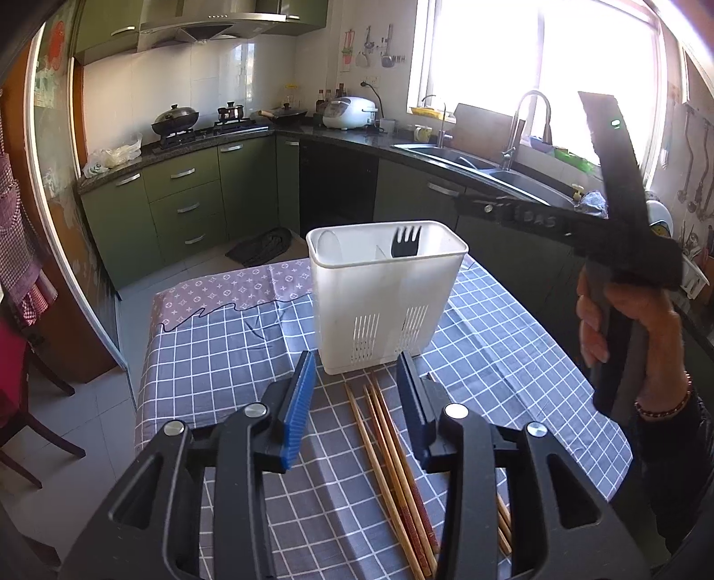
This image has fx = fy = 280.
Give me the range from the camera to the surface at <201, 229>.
151.3 cm
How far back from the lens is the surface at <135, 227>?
116.5 cm
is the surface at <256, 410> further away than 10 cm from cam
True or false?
False
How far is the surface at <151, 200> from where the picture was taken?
116.6 cm
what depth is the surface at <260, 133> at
141.2 cm
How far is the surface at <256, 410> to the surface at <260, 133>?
176.6 cm
